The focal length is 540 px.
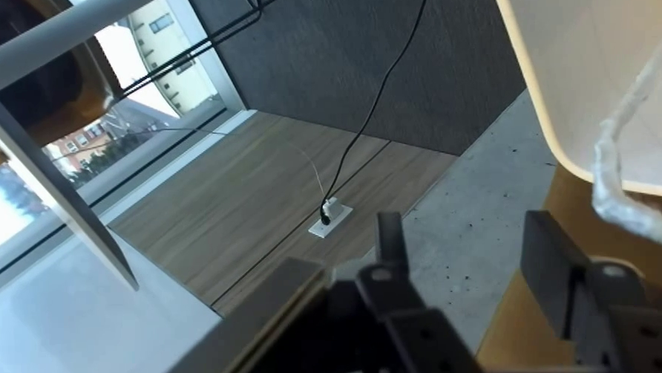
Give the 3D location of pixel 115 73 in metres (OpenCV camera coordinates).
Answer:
(-0.577, -0.303, 1.519)

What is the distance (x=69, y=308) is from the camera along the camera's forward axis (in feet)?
6.833

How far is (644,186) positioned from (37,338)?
86.77 inches

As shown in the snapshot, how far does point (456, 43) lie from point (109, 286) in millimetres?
1509

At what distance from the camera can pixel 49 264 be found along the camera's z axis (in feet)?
7.844

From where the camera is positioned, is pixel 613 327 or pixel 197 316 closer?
pixel 613 327

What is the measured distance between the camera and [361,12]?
165.4cm

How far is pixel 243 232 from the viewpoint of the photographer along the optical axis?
1.963m

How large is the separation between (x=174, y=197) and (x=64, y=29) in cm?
149.1

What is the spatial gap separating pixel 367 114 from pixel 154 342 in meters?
1.042

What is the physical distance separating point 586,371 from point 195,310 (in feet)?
5.778

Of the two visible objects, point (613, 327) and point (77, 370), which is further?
point (77, 370)

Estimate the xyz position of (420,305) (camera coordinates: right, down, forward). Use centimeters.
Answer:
(1.9, 2.5, 11.3)

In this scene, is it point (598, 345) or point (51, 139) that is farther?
point (51, 139)

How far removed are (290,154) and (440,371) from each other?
7.075 ft

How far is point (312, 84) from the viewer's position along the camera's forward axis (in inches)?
84.01

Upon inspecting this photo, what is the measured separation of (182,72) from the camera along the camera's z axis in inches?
112.70

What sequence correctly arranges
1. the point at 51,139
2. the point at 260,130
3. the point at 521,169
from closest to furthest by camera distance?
the point at 521,169 < the point at 51,139 < the point at 260,130

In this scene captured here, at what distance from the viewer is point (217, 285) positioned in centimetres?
180.0

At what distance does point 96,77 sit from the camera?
1.572m

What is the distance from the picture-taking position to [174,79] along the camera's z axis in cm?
284.5

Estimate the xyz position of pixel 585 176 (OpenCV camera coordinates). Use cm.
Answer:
(13.4, -0.5, 27.9)

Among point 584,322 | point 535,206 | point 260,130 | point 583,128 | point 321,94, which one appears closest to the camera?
point 584,322
